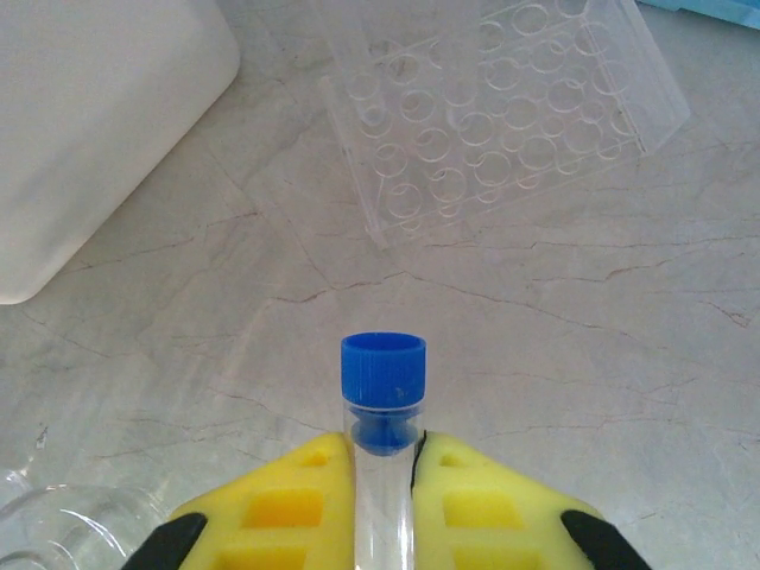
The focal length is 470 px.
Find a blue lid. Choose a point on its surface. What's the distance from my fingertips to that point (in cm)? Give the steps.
Where the fingertips would meet: pixel (381, 462), depth ≈ 9.3 cm
Blue lid: pixel (381, 362), depth ≈ 7.8 cm
Ahead = object depth - fingertip depth = 7.8 - 9.3 = -1.5 cm
Right of the fingertips ≈ 0.0 cm
Down from the fingertips ≈ -2.2 cm
Distance = √(ahead² + right² + down²) = √((-1.5)² + 0.0² + (-2.2)²) = 2.7 cm
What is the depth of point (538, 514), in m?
0.062
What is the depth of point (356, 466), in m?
0.085
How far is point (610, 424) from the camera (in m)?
0.197
